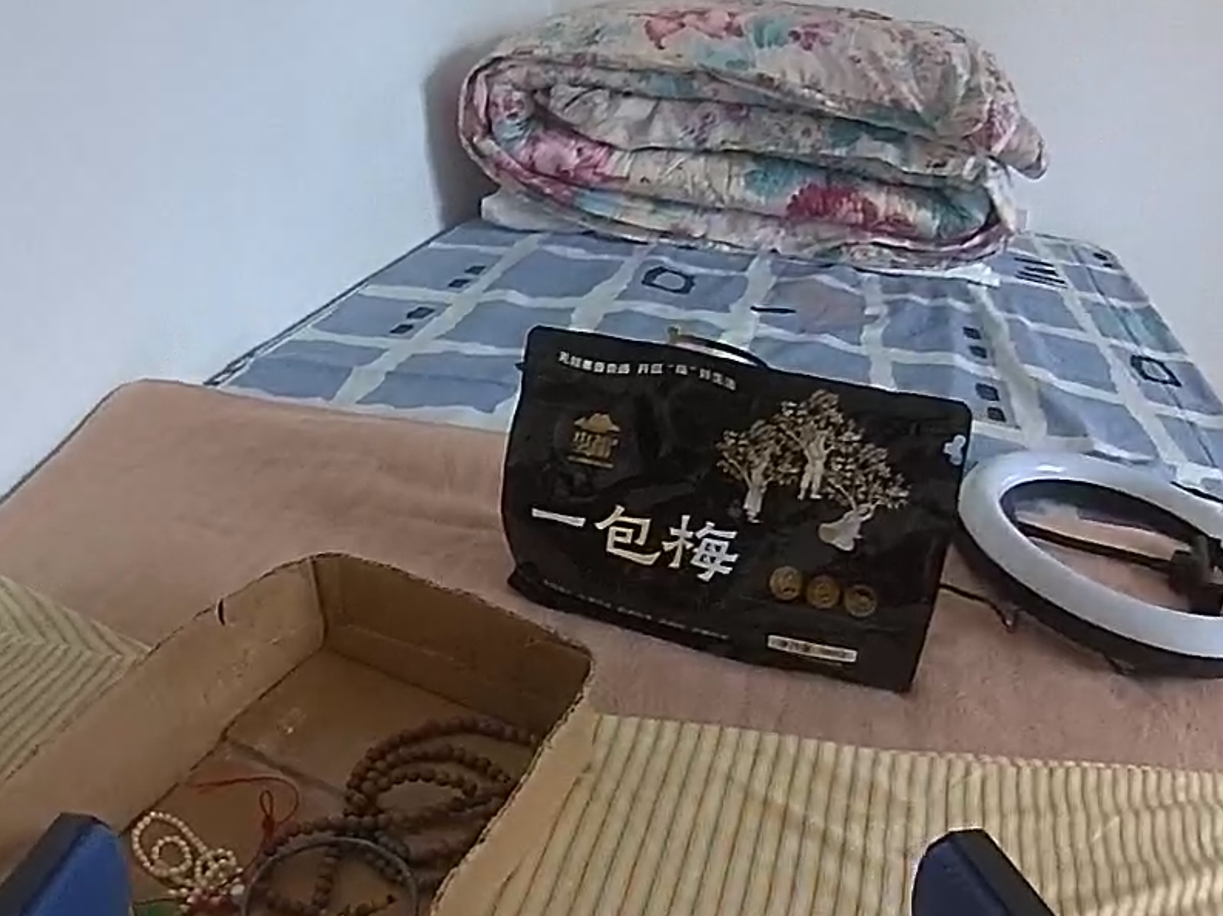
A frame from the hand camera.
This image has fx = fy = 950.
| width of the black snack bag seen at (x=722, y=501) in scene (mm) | 149 |
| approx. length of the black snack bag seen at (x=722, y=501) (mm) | 232 |
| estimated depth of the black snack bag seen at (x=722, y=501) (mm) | 476 |
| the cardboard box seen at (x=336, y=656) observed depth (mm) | 482 |
